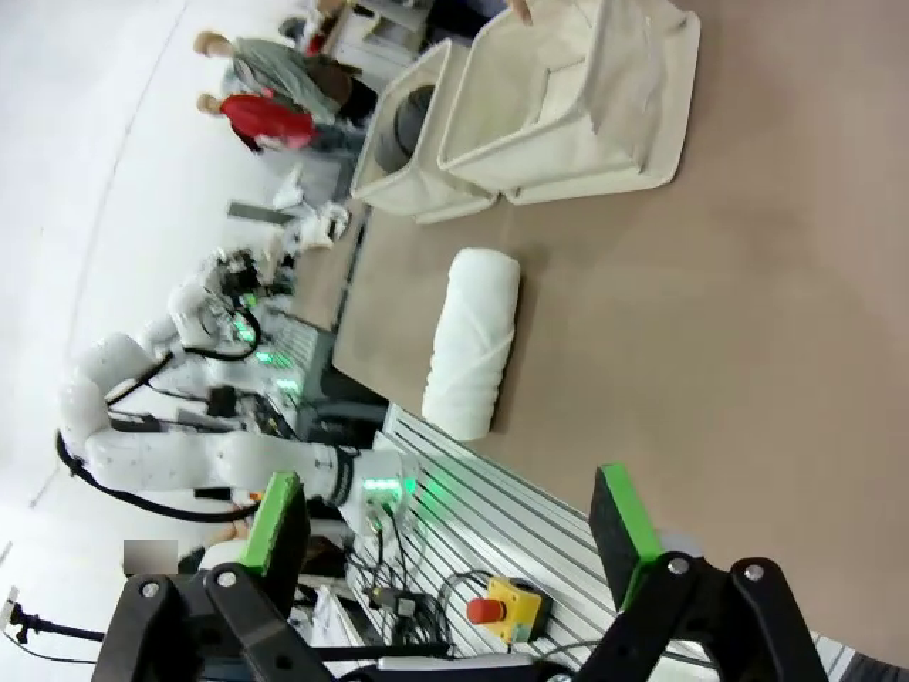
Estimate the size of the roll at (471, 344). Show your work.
Real span ≈ 21.1 cm
Opposite edges: (451, 435), (493, 251)
Apparent span = √((493 − 451)² + (435 − 251)²) = 189 px
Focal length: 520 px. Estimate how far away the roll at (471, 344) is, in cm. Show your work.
Distance = focal length × real span ÷ apparent span = 520 × 21.1 ÷ 189 = 58.1 cm
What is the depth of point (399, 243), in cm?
100.3
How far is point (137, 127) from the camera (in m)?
4.28
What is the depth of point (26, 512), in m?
3.46
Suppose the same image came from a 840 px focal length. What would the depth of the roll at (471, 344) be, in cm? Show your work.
Distance = focal length × real span ÷ apparent span = 840 × 21.1 ÷ 189 = 93.8 cm
